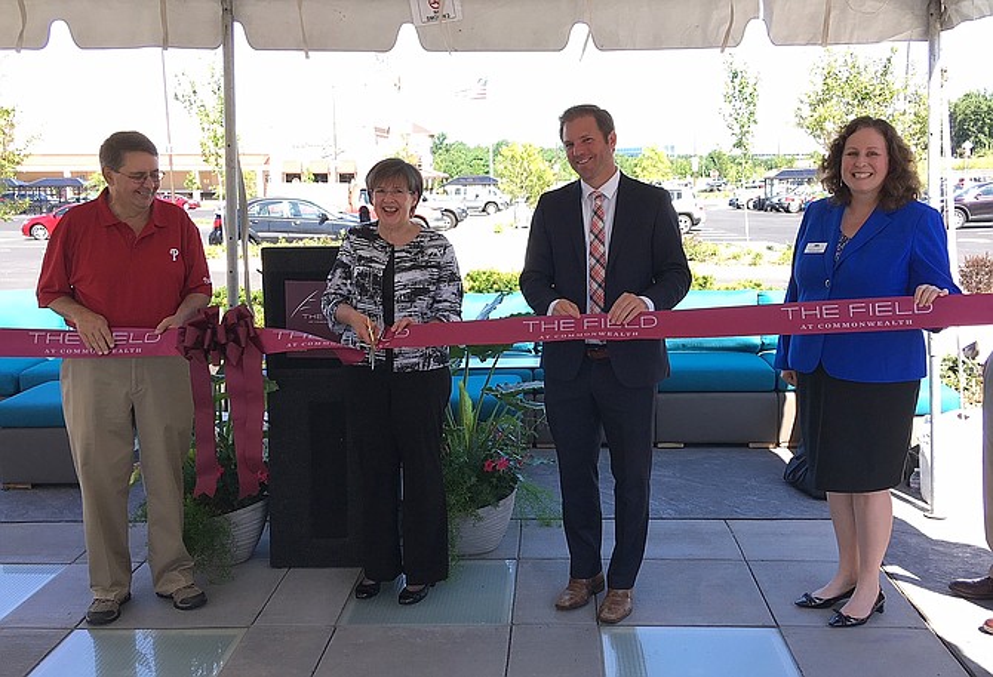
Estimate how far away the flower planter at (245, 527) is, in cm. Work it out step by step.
Edges: (265, 498), (230, 564)
Physical span ~ 36.2 cm
Span in pixels = sqrt((265 - 230)**2 + (564 - 498)**2) = 75 px
Focal length ~ 920 px
Depth = focal length * physical span / span in pixels = 920 * 36.2 / 75 = 444.1 cm
